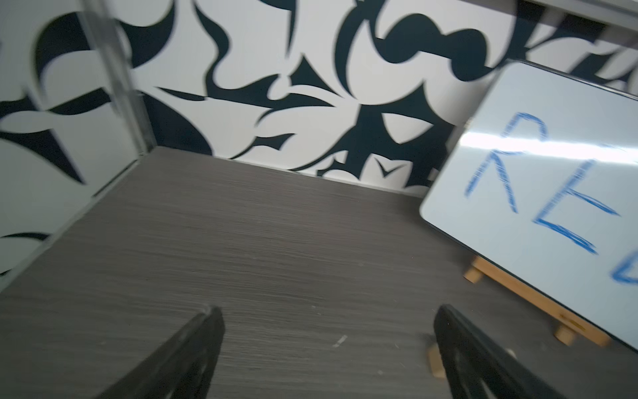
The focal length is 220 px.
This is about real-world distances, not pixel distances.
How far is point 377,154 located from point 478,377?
0.517 m

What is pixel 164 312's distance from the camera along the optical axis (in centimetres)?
29.5

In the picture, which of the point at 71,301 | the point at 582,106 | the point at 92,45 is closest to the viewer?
the point at 71,301

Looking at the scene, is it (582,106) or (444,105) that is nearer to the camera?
(582,106)

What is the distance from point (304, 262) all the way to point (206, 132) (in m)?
0.376

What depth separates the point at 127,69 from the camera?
1.504ft

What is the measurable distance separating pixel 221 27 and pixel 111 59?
23.0cm

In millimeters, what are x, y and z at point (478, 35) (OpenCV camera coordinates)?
(297, -283, 424)

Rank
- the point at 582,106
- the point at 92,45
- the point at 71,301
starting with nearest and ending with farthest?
the point at 71,301 → the point at 582,106 → the point at 92,45

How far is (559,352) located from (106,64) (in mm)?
954

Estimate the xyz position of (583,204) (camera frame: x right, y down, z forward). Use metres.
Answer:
(0.407, 0.017, 0.346)

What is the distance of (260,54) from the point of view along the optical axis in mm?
442

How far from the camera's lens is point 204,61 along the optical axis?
0.450 m

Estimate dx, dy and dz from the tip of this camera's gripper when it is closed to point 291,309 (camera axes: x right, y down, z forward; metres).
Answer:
(-0.046, 0.110, 0.235)

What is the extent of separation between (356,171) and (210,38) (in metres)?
0.412

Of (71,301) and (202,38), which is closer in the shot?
(71,301)

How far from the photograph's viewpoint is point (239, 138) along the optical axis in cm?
53.6

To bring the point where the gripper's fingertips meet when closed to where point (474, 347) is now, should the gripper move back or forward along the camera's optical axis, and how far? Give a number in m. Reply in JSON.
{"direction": "back", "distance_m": 0.024}

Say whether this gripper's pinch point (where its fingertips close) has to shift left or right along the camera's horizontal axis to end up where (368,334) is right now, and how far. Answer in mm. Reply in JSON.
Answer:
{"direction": "right", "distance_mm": 67}

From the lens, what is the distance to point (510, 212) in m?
0.379

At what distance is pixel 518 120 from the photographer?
363 mm

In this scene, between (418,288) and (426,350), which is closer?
(426,350)

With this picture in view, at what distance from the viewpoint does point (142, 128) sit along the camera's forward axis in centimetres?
51.5

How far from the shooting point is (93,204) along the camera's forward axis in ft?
1.284

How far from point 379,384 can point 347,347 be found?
0.179ft

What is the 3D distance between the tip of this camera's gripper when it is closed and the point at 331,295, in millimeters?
283

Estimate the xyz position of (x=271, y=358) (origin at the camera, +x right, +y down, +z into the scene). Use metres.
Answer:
(-0.064, 0.195, 0.283)
